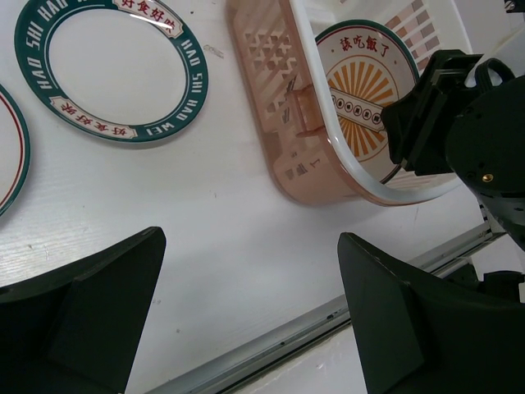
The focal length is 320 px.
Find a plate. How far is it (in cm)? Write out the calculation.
Pixel: (117, 66)
Edge pixels: (22, 71), (207, 71)
Size in the image = 207 − 22 = 185 px
Real size ≈ 19.5 cm
Depth = focal length × real size / size in the image = 320 × 19.5 / 185 = 33.7 cm
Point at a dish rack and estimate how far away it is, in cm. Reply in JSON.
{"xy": [314, 167], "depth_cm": 35.6}
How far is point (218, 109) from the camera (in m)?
0.432
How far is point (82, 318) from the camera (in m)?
0.084
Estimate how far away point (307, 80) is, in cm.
31.2
